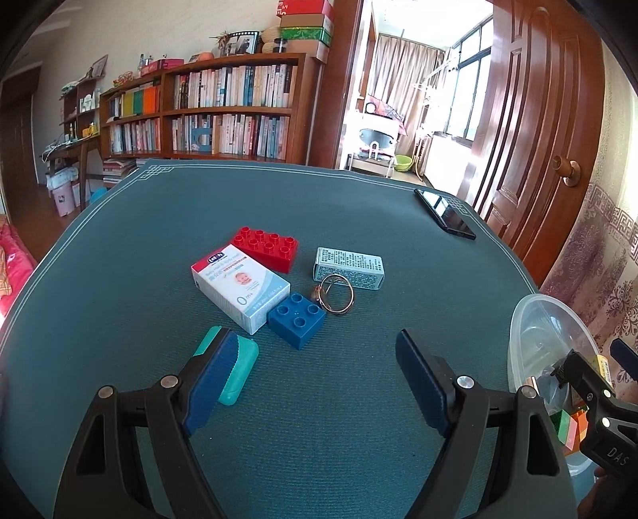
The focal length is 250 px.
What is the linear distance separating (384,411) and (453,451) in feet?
0.381

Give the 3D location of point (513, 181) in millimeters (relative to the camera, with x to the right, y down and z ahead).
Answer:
(709, -304, 625)

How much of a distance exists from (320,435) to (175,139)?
1.499 meters

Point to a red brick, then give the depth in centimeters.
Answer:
[266, 246], 22.8 centimeters

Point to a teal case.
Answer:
[236,371]

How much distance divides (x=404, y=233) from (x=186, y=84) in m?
1.358

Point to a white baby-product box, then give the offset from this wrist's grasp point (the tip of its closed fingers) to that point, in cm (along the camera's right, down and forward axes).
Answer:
(240, 288), offset (-5.6, -1.8, 4.8)

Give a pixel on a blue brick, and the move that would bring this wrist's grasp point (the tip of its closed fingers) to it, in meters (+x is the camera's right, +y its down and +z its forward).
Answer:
(296, 318), offset (-0.013, 0.002, 0.039)

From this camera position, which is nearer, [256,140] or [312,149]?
[256,140]

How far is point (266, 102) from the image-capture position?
91.2 cm

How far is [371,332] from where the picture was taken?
7.68 inches

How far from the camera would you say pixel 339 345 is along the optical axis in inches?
7.16

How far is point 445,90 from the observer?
2.893 m

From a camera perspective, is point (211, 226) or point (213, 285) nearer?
point (213, 285)

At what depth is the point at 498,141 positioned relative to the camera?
0.726m

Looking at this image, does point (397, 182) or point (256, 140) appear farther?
point (256, 140)

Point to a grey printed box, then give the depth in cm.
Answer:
(348, 268), 21.8 cm

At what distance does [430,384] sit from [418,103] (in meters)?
4.916

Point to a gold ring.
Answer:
(336, 296)

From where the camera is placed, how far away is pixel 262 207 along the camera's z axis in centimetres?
32.9

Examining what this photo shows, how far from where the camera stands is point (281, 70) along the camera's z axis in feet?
2.651

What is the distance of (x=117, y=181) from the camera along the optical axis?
1.248 meters

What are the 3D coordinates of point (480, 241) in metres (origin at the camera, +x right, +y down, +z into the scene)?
(0.294, -0.045, 0.363)
